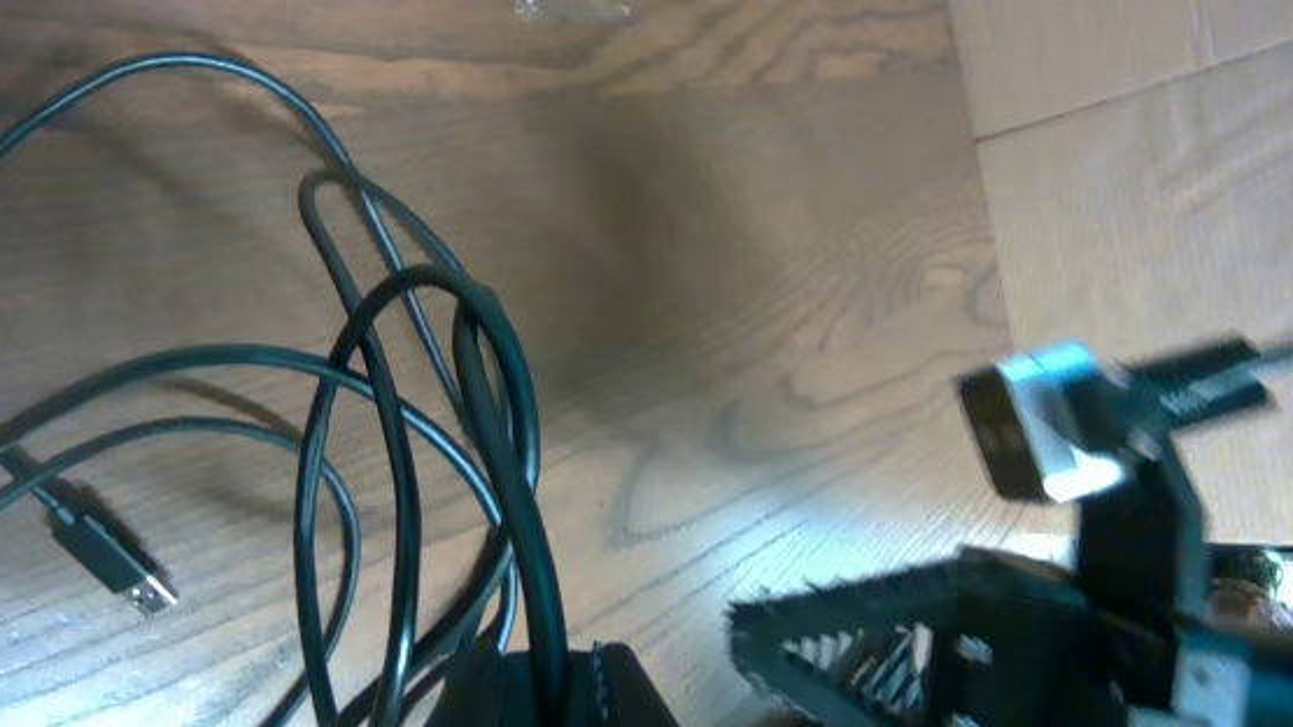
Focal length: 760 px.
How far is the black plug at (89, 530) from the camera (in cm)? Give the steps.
Real span: about 5.2 cm
Edge pixels: (44, 486), (165, 606)
Apparent span = sqrt((165 - 44)^2 + (606 - 486)^2) = 170 px
Distance = focal length * real span / apparent span = 760 * 5.2 / 170 = 23.2 cm
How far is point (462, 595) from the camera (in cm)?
32.2
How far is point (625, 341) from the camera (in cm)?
39.3
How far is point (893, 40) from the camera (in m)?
0.62
